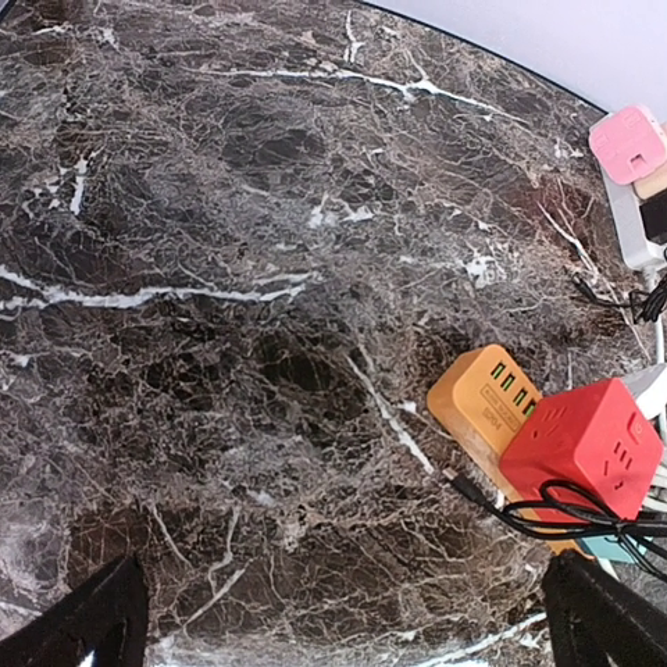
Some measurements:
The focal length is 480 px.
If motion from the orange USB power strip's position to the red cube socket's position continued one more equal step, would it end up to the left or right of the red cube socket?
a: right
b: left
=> a: right
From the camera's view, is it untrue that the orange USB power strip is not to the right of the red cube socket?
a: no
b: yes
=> a: no
